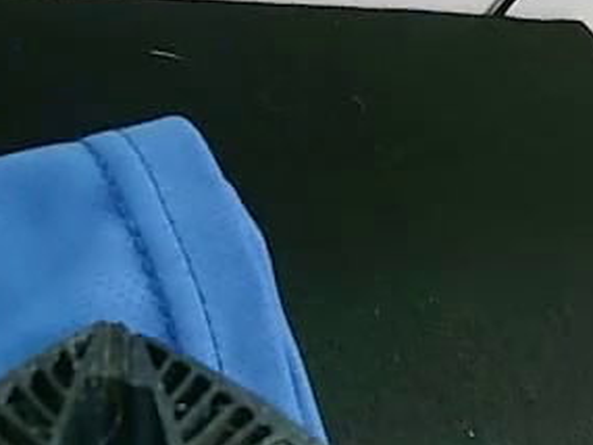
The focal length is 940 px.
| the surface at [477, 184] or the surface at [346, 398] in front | The surface at [346, 398] |
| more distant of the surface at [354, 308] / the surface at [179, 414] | The surface at [354, 308] |
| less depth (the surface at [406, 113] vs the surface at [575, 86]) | The surface at [406, 113] |
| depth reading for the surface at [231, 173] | 25 cm |
